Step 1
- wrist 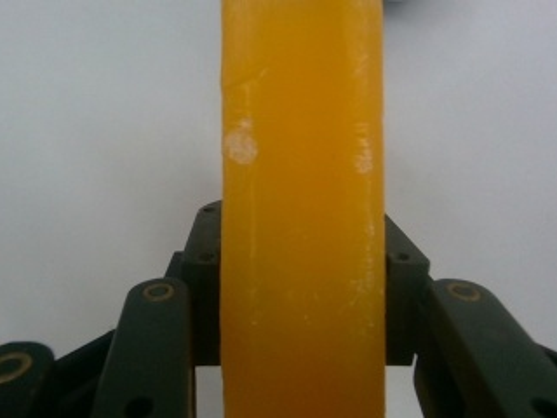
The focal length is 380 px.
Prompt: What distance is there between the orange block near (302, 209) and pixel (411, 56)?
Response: 19.1 cm.

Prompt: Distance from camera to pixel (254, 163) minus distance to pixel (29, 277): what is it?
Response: -10.3 cm.

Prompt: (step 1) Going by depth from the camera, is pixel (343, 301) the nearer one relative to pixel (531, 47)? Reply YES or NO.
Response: YES.

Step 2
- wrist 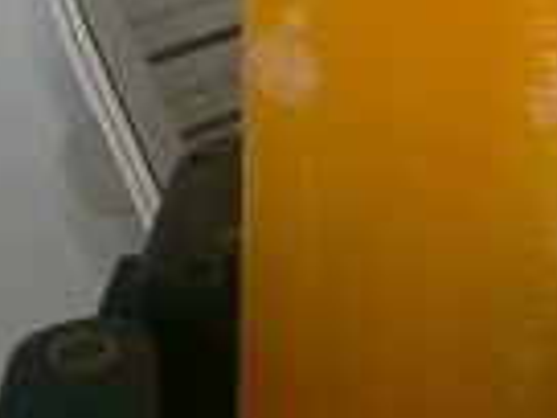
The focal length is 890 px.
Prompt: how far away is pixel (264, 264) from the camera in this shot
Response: 7.7 cm.

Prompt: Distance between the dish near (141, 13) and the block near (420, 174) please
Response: 11.4 cm.

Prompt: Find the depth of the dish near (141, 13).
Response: 17.5 cm.

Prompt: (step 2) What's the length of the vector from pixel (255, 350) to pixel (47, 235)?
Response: 14.3 cm.

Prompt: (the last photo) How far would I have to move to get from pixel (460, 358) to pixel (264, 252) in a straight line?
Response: 1.9 cm.

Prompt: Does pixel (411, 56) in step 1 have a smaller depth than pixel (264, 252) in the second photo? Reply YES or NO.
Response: NO.

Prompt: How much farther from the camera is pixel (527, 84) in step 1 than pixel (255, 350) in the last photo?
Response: 15.1 cm.

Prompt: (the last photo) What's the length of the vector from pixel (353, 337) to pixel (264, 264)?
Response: 1.0 cm.

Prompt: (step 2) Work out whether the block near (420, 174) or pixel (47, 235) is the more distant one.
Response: Pixel (47, 235).

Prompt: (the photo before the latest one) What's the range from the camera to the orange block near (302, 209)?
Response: 7.1 cm.

